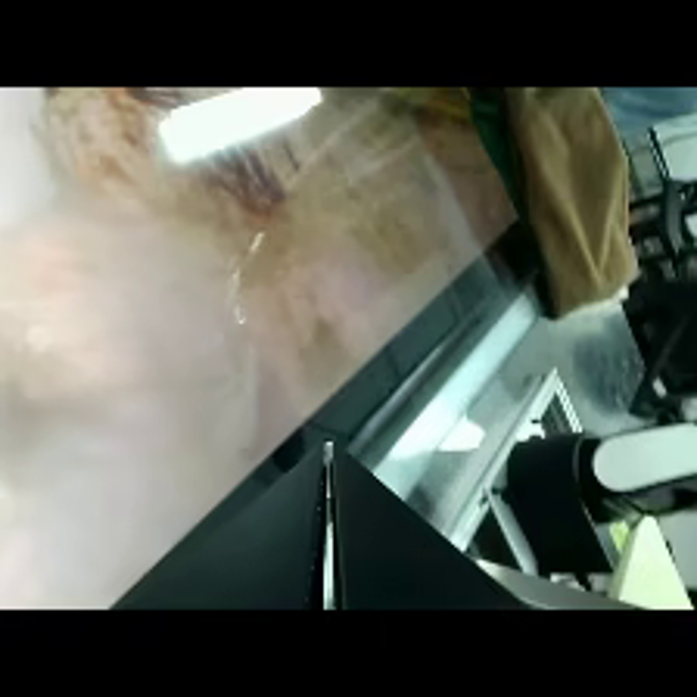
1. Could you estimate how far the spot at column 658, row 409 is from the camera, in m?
1.895 m.
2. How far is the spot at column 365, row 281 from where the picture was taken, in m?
Roughly 0.683 m from the viewpoint.
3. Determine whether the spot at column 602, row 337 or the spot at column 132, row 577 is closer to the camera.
It's the spot at column 132, row 577.
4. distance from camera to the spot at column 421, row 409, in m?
Roughly 0.685 m.
